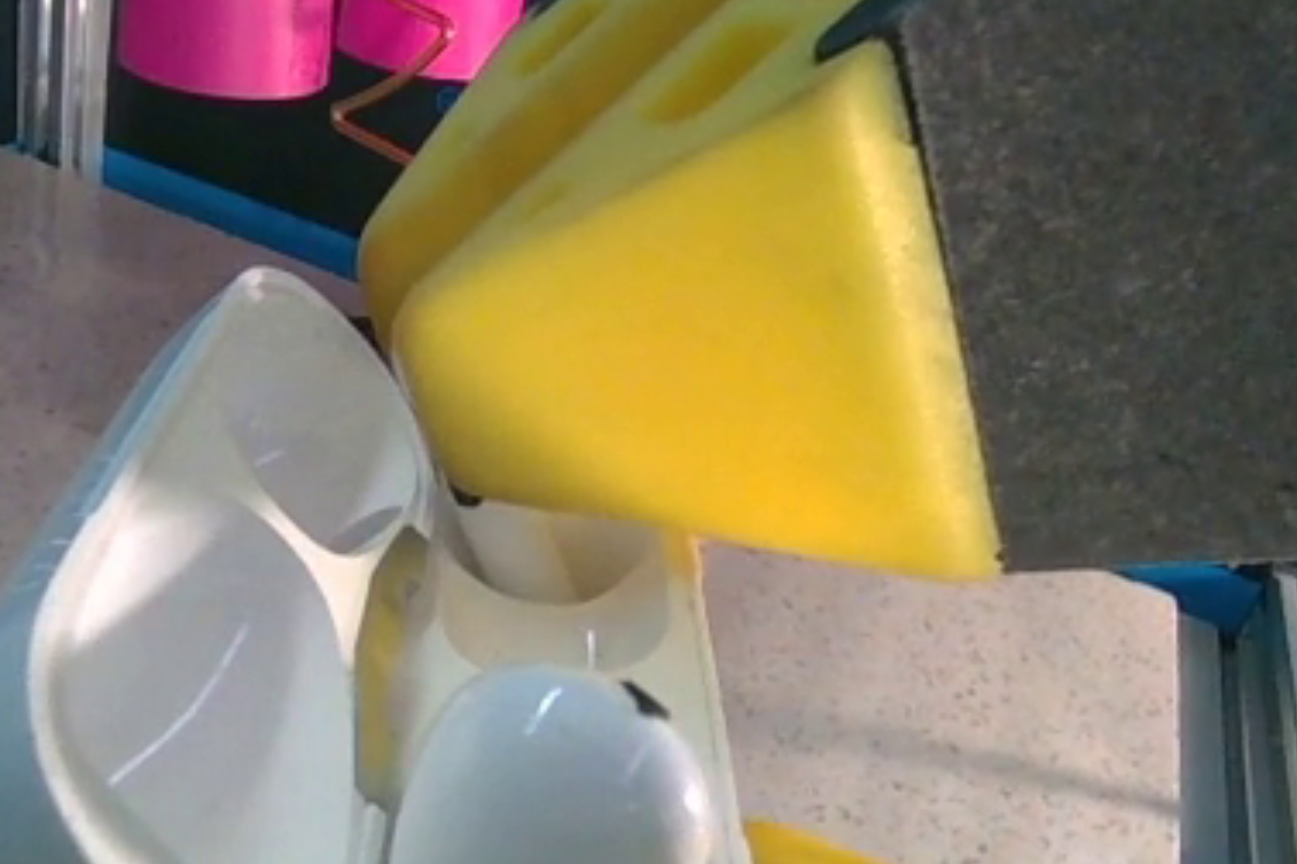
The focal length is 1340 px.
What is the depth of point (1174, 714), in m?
0.526
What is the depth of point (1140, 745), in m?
0.504
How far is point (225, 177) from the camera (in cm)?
82.4
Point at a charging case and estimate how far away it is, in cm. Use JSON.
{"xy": [201, 721], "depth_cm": 6.2}
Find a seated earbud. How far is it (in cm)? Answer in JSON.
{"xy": [559, 841], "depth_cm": 6.0}
